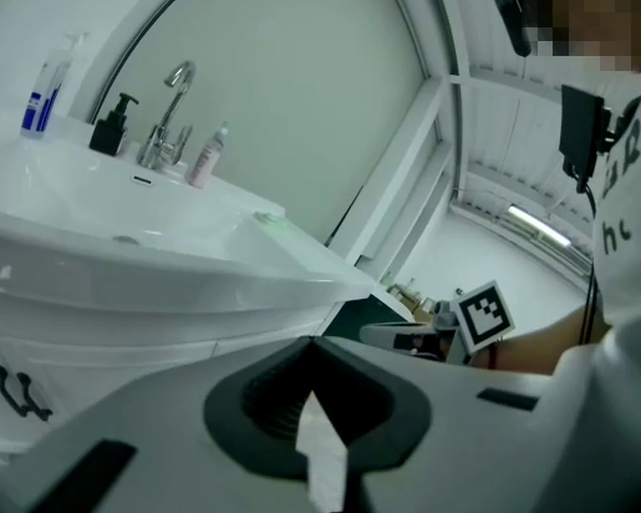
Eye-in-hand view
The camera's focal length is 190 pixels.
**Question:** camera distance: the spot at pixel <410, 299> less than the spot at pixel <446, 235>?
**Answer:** Yes

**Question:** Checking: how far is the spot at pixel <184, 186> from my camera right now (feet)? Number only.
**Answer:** 1.3

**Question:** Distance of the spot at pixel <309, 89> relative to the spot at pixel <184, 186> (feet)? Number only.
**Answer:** 2.5

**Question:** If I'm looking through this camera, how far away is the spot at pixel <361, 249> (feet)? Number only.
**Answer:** 5.2

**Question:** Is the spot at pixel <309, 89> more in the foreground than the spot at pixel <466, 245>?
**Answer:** Yes

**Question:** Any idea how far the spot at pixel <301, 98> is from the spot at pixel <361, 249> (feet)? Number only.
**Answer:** 3.9

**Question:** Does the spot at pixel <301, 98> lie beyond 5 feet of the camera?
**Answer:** No

